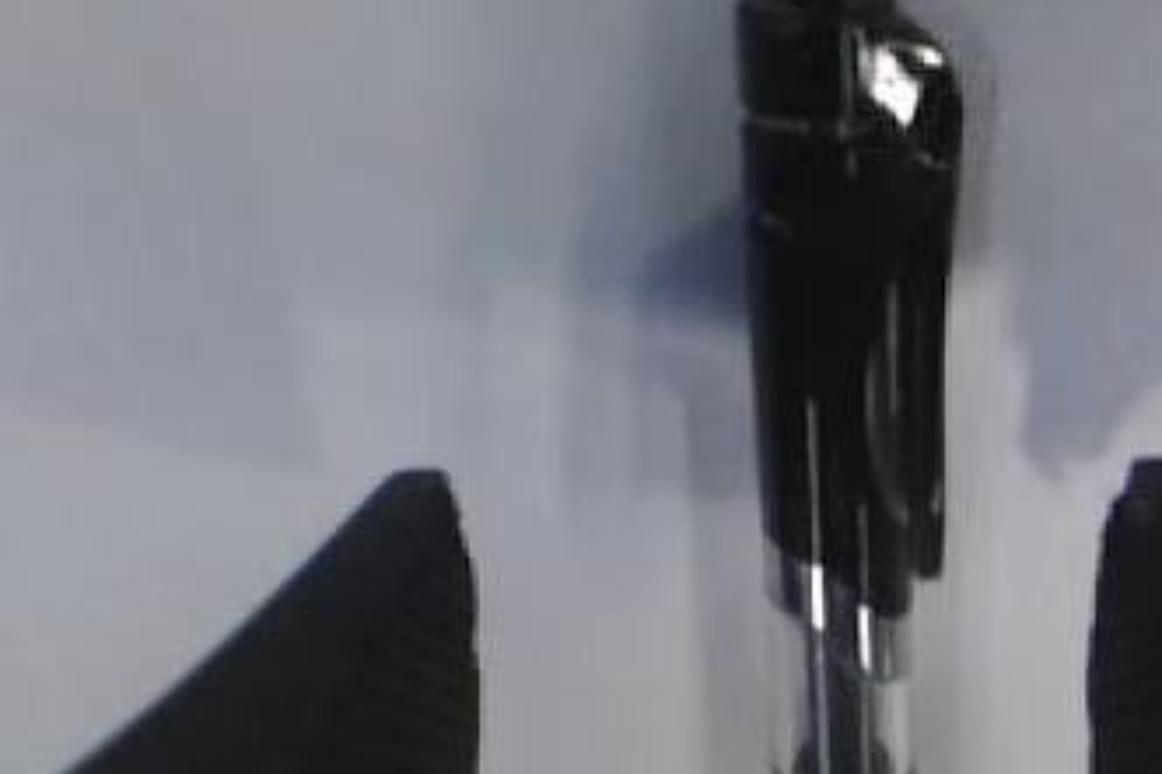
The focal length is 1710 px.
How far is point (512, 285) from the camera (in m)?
0.131
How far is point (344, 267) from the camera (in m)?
0.131
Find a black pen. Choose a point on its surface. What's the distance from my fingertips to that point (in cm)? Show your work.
Where the fingertips would meet: at (774, 516), depth: about 12.1 cm
Black pen: at (848, 432), depth: about 12.6 cm
Ahead = object depth - fingertip depth = 12.6 - 12.1 = 0.5 cm
Right of the fingertips: about 0.5 cm
Down from the fingertips: about -0.5 cm
Total distance = sqrt(ahead^2 + right^2 + down^2) = sqrt(0.5^2 + 0.5^2 + (-0.5)^2) = 0.9 cm
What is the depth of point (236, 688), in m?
0.088
